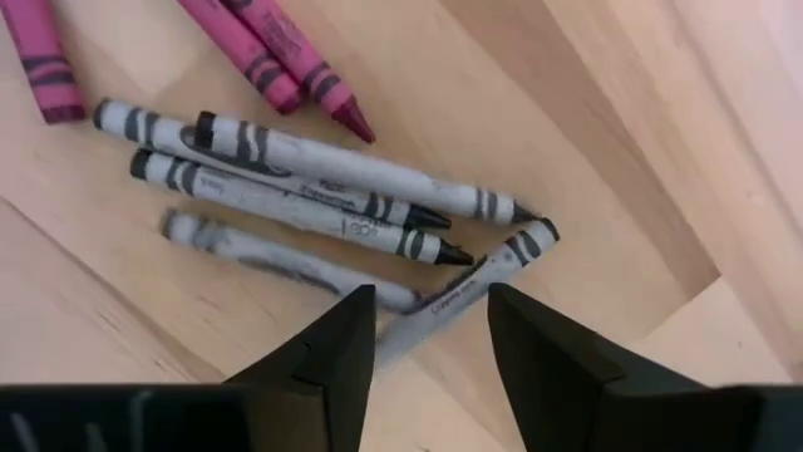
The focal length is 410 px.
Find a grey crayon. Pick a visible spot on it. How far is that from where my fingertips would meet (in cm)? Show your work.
Where the fingertips would meet: at (438, 298), depth: about 10.9 cm
Grey crayon: at (191, 230), depth: about 10.3 cm
Forward = object depth - fingertip depth = 10.3 - 10.9 = -0.6 cm
Right of the fingertips: about -6.3 cm
Down from the fingertips: about -1.8 cm
Straight-line distance = sqrt(forward^2 + right^2 + down^2) = sqrt((-0.6)^2 + (-6.3)^2 + (-1.8)^2) = 6.6 cm
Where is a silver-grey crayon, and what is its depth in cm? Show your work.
Location: (235, 138)
Opposite edges: (197, 129), (530, 220)
Size in the image = sqrt((530 - 197)^2 + (220 - 129)^2) = 345 px
Actual size: about 8.9 cm
Depth = focal length * actual size / size in the image = 410 * 8.9 / 345 = 10.6 cm
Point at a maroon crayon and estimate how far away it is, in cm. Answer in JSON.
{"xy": [291, 43], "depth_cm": 9.6}
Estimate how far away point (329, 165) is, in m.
0.102
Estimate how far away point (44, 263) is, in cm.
10.9
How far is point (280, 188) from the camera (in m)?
0.103
